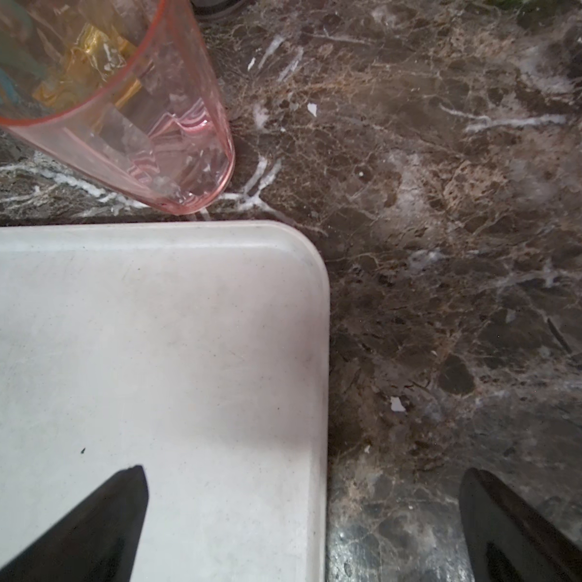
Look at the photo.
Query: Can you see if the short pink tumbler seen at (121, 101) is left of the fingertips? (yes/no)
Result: Yes.
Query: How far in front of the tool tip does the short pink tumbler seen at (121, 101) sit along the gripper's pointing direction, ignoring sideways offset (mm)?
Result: 55
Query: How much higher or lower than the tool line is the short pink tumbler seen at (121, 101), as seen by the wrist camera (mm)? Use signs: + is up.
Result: 94
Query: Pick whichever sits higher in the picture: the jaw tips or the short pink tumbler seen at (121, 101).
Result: The short pink tumbler seen at (121, 101).
